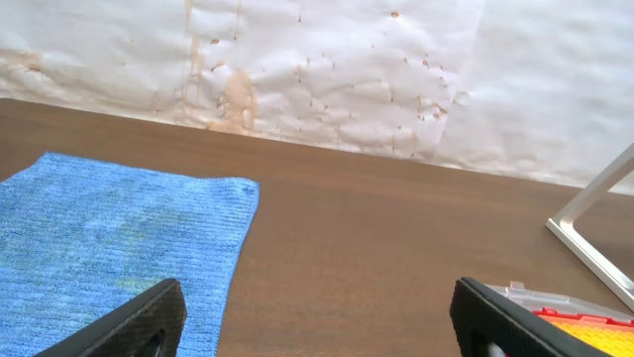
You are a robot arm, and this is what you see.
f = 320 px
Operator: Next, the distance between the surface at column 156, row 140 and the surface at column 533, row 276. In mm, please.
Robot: 582 mm
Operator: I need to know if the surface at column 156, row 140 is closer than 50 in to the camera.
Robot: yes
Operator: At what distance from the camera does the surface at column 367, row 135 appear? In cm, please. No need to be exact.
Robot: 62 cm
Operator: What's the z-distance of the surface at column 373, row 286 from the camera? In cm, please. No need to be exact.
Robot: 34 cm
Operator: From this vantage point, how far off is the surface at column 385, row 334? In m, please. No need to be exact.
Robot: 0.29 m
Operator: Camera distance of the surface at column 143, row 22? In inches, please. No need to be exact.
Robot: 21 in
